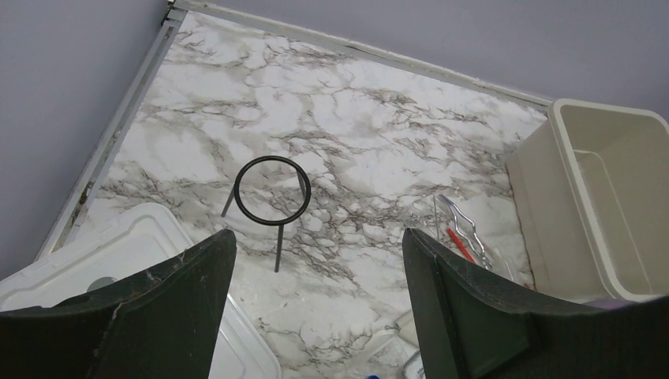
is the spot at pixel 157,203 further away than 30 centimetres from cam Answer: yes
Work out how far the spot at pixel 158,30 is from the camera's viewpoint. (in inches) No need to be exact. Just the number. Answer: 24
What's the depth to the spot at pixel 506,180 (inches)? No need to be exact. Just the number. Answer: 24
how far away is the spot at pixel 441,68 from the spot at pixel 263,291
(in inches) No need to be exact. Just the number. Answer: 21
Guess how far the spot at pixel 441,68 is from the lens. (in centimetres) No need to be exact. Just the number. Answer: 68
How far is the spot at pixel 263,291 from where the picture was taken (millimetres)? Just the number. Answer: 442
